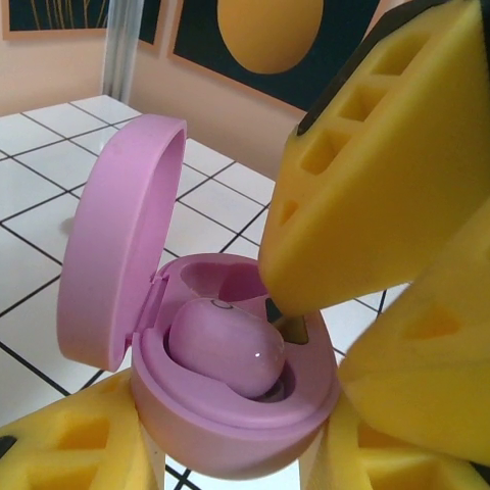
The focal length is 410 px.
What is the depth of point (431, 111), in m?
0.067
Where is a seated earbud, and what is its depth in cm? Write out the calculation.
Location: (221, 342)
Opposite edges: (174, 319), (282, 371)
Size in pixels = √((282 - 174)² + (371 - 319)²) = 120 px
True size ≈ 2.1 cm
Distance from the camera = focal length · true size / size in pixels = 410 · 2.1 / 120 = 7.2 cm
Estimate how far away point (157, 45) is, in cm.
74.5
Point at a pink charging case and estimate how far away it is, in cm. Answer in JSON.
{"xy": [112, 306], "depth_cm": 6.4}
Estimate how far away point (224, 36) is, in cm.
68.7
